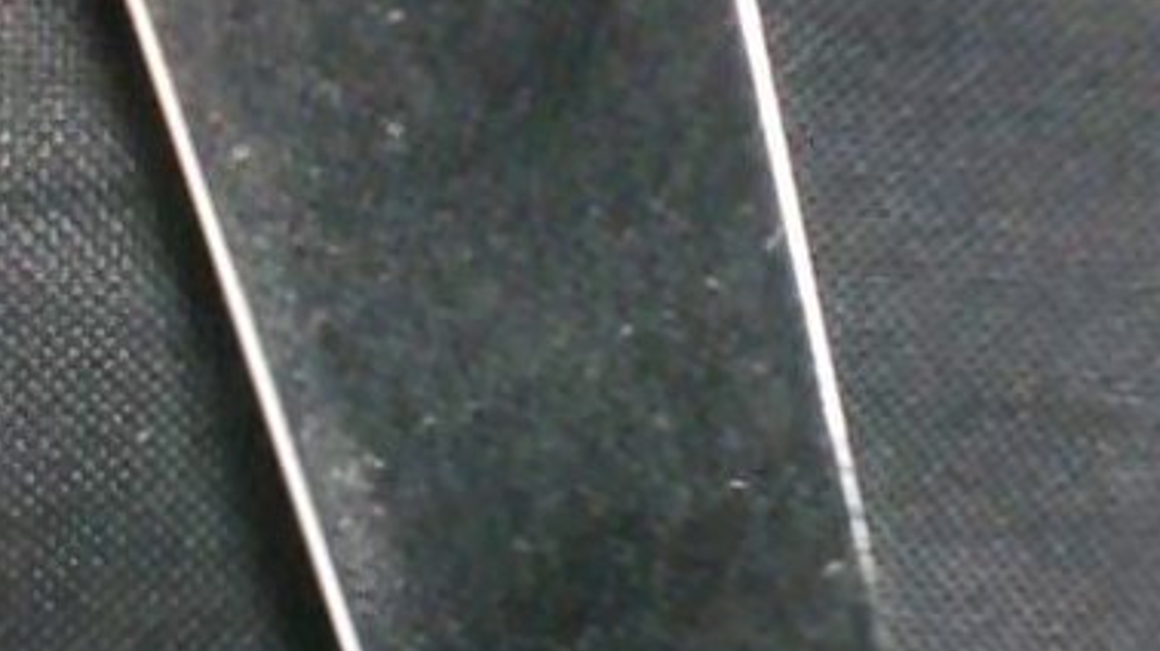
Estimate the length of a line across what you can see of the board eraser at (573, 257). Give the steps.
Actual size ≈ 5.5 cm
Endpoints: (239, 329), (797, 210)
Size in the image = √((797 − 239)² + (329 − 210)²) = 571 px
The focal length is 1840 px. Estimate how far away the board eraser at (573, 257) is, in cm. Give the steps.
Depth = focal length × actual size ÷ size in the image = 1840 × 5.5 ÷ 571 = 17.7 cm
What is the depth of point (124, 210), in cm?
19.8
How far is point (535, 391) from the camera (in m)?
0.181
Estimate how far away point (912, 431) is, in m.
0.219
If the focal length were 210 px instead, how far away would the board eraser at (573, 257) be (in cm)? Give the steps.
Depth = focal length × actual size ÷ size in the image = 210 × 5.5 ÷ 571 = 2.0 cm
